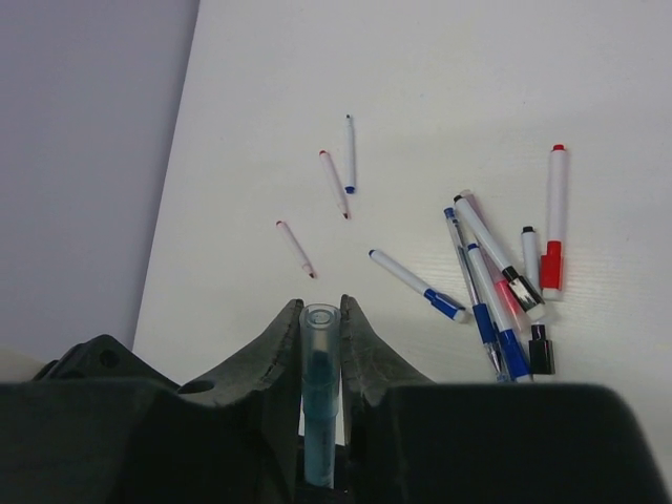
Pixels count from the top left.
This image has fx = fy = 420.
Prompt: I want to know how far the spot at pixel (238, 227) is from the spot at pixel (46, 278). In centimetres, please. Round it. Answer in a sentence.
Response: The distance separating the spot at pixel (238, 227) and the spot at pixel (46, 278) is roughly 31 cm.

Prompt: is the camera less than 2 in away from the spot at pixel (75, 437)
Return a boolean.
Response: True

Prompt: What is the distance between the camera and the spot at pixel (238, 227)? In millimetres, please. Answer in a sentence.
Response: From where the picture was taken, the spot at pixel (238, 227) is about 534 mm away.

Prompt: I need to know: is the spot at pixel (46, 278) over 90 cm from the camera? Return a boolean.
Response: False

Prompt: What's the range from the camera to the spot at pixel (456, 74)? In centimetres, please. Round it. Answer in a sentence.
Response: The spot at pixel (456, 74) sits 36 cm from the camera.

